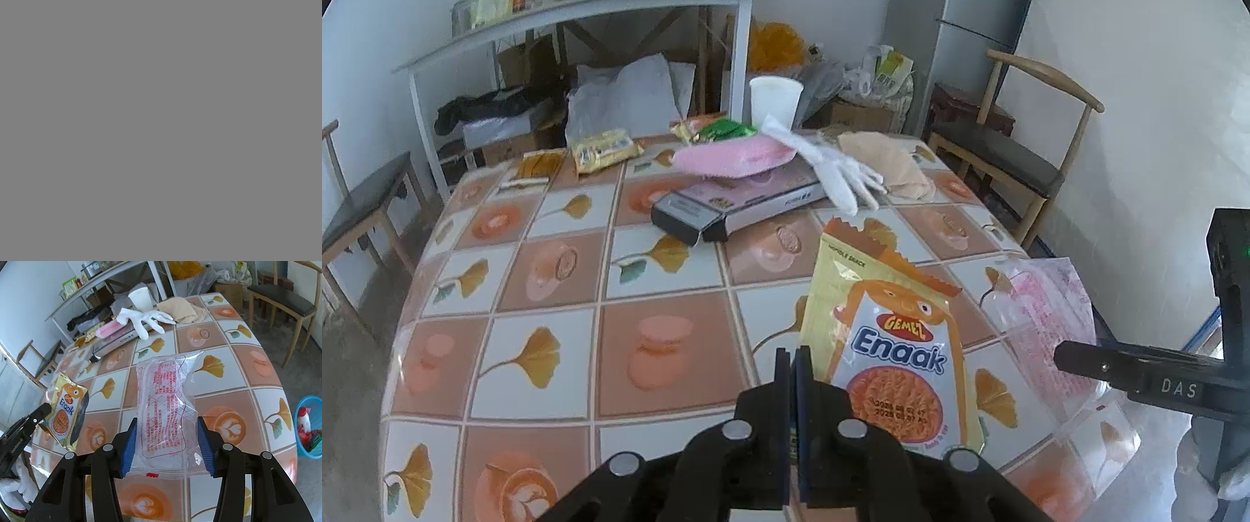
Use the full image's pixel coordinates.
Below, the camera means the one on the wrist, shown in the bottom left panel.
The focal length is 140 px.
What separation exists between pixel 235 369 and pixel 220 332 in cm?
9.9

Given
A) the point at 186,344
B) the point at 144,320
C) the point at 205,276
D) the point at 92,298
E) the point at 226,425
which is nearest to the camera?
the point at 226,425

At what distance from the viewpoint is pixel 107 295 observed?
1.531 metres

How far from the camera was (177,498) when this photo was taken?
0.390ft

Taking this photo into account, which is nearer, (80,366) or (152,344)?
(152,344)

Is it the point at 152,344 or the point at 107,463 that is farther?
the point at 152,344

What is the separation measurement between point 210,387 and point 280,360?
2.697 ft

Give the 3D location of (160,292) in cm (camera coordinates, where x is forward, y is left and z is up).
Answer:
(71.8, 1.3, 63.4)

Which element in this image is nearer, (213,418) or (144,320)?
(213,418)

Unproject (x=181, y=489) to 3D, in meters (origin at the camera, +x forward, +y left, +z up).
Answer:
(0.124, -0.021, -0.110)

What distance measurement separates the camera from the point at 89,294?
1.308 metres

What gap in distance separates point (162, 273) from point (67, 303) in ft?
3.142

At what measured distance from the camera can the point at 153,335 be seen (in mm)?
294

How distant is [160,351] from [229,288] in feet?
4.133

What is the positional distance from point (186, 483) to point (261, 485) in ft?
0.333

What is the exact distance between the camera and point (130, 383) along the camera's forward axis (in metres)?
0.233

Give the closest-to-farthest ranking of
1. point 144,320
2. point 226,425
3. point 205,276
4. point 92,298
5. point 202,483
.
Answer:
1. point 202,483
2. point 226,425
3. point 144,320
4. point 205,276
5. point 92,298

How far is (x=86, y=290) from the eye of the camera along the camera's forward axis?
0.693 meters

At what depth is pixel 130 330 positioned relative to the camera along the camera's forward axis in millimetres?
297

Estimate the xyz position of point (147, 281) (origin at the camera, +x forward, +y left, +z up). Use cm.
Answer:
(117.3, 17.8, 122.1)

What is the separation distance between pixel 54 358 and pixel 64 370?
892 millimetres

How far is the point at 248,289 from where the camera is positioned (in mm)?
488

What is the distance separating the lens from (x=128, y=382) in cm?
23.5
